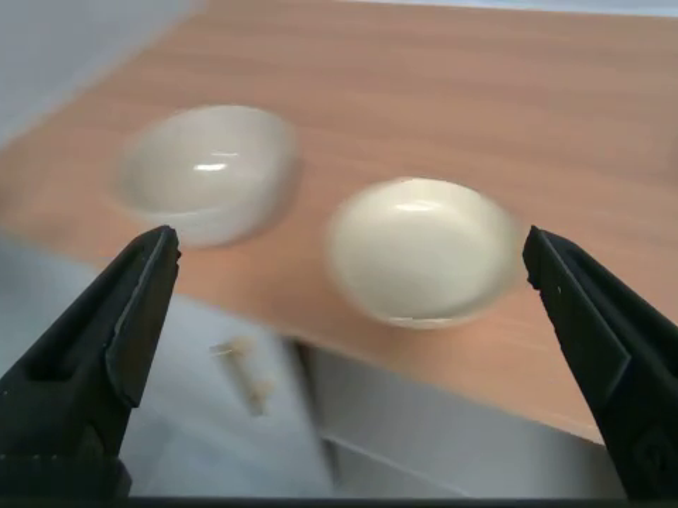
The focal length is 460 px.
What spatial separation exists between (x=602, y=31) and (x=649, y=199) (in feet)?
1.058

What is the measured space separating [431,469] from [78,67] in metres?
0.687

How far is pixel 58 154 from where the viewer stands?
19.98 inches

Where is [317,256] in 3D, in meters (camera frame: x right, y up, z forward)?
(-0.018, -0.002, 0.369)

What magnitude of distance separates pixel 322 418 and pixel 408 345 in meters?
0.381

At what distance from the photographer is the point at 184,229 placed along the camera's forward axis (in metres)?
0.335

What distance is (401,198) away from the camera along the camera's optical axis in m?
0.392

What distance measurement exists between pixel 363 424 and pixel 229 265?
0.366 m

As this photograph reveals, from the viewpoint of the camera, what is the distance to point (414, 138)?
1.552 ft

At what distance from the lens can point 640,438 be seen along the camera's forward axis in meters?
0.078

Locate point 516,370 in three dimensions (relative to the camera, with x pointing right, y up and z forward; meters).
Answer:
(0.109, -0.072, 0.289)

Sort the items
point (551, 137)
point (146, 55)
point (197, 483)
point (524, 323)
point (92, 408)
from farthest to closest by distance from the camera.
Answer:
point (197, 483) → point (146, 55) → point (551, 137) → point (524, 323) → point (92, 408)

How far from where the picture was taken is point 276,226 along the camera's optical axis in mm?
397

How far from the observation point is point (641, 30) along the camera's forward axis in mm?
580

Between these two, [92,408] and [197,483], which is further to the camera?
[197,483]

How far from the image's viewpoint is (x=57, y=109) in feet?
1.898

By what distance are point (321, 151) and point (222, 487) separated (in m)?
0.802

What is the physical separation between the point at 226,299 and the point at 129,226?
0.457ft

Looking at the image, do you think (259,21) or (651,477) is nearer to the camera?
(651,477)

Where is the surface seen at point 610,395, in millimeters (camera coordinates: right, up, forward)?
(49, -26, 86)

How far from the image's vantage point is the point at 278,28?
2.316 feet

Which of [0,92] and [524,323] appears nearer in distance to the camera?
[524,323]

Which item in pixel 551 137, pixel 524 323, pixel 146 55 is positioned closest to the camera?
pixel 524 323
